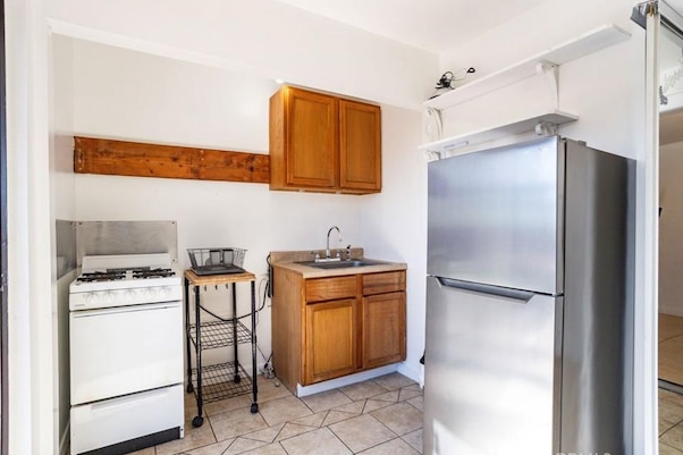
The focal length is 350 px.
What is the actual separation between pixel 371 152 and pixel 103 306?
230 cm

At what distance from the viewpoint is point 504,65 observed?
7.36 feet

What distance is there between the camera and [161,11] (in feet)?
5.51

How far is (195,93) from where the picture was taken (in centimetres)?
274

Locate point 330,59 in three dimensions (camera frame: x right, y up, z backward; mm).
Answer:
(-68, 1021, -2147)

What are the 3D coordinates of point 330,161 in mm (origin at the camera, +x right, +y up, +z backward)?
(-93, 550, -2949)

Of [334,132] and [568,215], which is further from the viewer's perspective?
[334,132]

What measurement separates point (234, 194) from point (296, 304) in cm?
106

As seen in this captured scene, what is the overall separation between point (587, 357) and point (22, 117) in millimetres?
2462

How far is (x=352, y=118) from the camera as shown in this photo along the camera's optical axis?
3.07 m

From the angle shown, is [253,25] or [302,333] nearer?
[253,25]

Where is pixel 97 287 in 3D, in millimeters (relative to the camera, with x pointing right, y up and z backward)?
(-1286, -316, -1824)

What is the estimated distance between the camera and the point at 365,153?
10.3 feet

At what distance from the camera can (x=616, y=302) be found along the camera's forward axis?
1582 millimetres

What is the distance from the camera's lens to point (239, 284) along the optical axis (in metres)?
2.93

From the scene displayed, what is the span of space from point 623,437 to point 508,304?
2.77 feet

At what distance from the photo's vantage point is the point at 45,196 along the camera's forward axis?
1472mm

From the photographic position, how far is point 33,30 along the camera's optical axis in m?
1.41

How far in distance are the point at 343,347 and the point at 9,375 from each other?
1.92 meters

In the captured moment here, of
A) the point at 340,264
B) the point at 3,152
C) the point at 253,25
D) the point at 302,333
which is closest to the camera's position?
the point at 3,152

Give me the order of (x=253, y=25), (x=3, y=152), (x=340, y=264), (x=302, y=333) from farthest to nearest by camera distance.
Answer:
1. (x=340, y=264)
2. (x=302, y=333)
3. (x=253, y=25)
4. (x=3, y=152)

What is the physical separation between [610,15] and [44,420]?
317 cm

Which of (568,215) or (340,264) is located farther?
(340,264)
